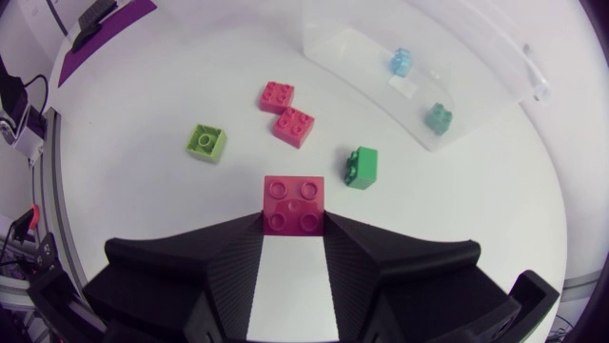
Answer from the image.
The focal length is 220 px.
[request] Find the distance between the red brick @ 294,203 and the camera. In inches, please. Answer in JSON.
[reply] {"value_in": 4.1}
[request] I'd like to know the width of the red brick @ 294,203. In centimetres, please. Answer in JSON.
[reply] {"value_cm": 3.0}
